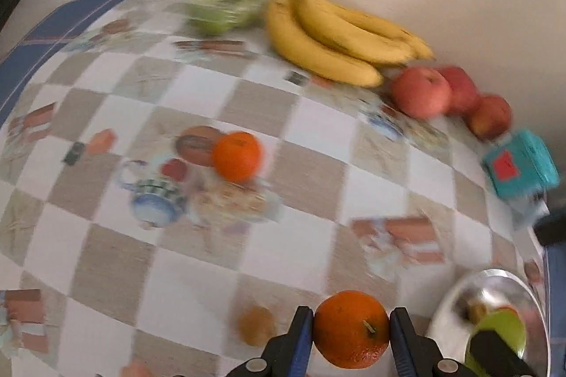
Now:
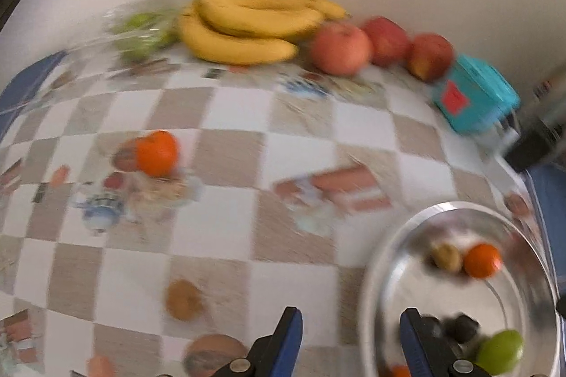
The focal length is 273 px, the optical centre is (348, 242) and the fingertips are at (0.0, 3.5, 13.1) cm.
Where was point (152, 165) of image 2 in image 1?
[231, 168]
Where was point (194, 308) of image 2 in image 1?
[263, 333]
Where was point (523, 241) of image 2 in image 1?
[536, 310]
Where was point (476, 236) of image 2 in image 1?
[501, 298]
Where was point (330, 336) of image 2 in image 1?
[381, 372]
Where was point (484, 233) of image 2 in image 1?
[508, 297]
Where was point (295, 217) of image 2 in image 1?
[368, 258]
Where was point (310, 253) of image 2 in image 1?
[376, 296]
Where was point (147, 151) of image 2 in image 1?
[228, 152]
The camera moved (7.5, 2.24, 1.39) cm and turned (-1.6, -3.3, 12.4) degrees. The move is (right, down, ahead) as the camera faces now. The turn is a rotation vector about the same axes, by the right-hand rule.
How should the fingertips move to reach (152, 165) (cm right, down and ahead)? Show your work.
In image 1: (231, 168)
Lens distortion: too large to triangulate
Depth ≈ 17.3 cm
Right of the camera ≈ -15.8 cm
Down from the camera ≈ -6.2 cm
From the fingertips = (right, down, depth) − fingertips = (-15.8, -6.2, 17.3) − (0.0, 3.5, 13.1) = (-15.8, -9.7, 4.2) cm
Between the fingers? no
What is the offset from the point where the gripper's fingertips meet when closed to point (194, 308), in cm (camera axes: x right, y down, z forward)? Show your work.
In image 1: (263, 333)
Lens distortion: too large to triangulate
Depth ≈ 15.7 cm
Right of the camera ≈ -10.2 cm
Down from the camera ≈ 4.4 cm
From the fingertips = (right, down, depth) − fingertips = (-10.2, 4.4, 15.7) − (0.0, 3.5, 13.1) = (-10.2, 0.9, 2.6) cm
Between the fingers? no
